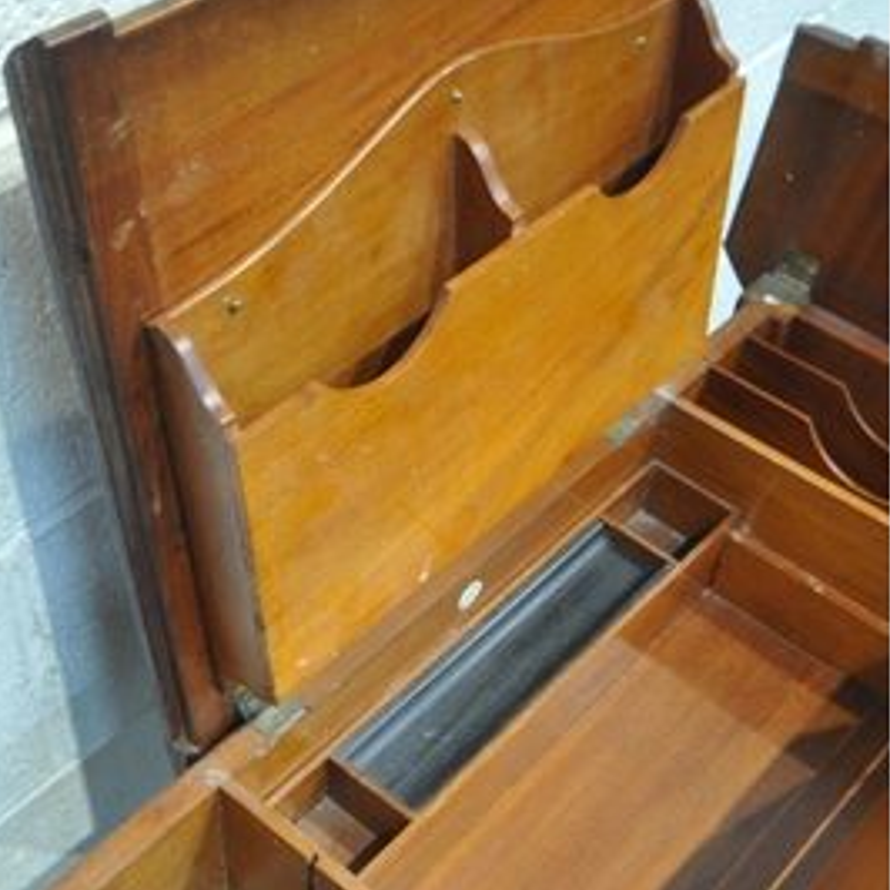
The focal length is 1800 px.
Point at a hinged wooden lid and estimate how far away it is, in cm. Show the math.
Pixel: (824, 179)
Edge pixels: (824, 306), (831, 31)
Size in the image = √((831 − 824)² + (306 − 31)²) = 275 px
Actual size ≈ 16.9 cm
Depth = focal length × actual size ÷ size in the image = 1800 × 16.9 ÷ 275 = 110.6 cm
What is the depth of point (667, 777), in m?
1.016
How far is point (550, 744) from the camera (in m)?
1.022
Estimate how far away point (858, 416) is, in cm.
109.7
